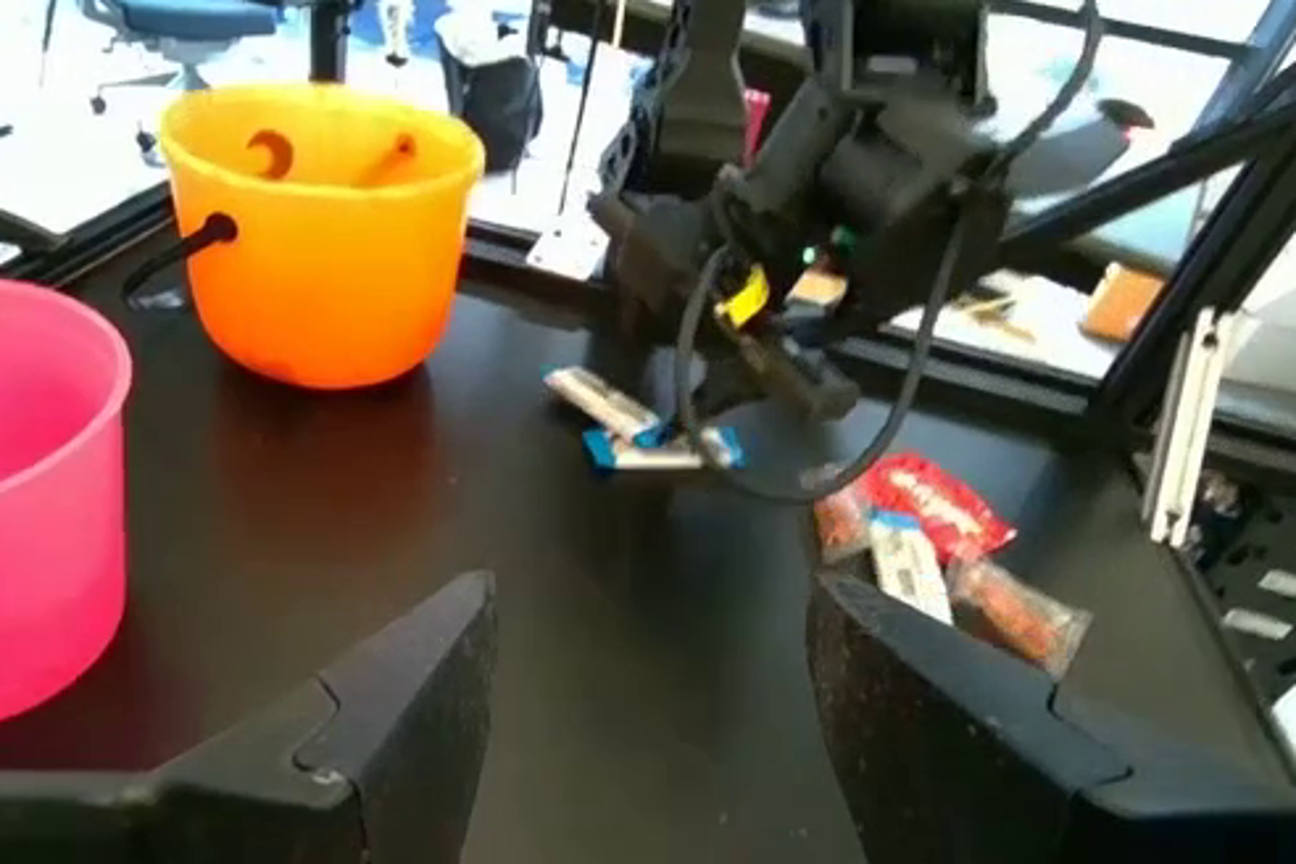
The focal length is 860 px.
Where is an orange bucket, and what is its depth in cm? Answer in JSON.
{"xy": [320, 325], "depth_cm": 45.4}
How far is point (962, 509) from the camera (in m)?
0.497
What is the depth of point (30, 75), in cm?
324.2
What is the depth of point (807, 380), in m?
0.423
